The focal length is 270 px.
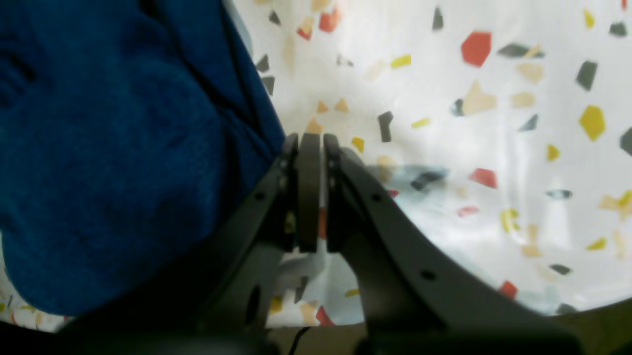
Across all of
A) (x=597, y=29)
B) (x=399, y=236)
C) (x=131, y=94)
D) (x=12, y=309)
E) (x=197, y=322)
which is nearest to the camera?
(x=197, y=322)

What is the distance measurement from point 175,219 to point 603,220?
0.214m

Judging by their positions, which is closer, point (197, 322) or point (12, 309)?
point (197, 322)

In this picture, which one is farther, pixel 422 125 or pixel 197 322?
pixel 422 125

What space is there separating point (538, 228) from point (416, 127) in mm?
78

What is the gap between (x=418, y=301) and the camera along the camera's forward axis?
0.172 feet

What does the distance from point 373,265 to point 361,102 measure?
0.088 meters

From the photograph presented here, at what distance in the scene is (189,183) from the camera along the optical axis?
14.2 centimetres

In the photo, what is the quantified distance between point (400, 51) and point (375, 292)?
106 mm

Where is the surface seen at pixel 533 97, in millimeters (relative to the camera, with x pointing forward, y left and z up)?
(119, -96, 36)

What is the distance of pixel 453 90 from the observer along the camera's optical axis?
0.411 feet

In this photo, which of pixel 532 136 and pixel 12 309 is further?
pixel 12 309

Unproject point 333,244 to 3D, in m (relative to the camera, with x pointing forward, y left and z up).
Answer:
(0.100, -0.006, -0.025)

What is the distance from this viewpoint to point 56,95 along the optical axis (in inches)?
5.71

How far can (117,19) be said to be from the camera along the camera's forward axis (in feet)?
0.440

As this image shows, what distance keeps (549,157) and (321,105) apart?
11.0cm

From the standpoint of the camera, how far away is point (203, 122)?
137 mm

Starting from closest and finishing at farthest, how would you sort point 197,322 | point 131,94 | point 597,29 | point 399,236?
point 197,322, point 399,236, point 597,29, point 131,94

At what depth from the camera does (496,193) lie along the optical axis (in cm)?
13.3

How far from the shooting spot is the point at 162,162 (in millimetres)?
143

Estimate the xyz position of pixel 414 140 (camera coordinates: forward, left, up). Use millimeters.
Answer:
(135, -49, 19)

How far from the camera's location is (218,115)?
0.456 feet
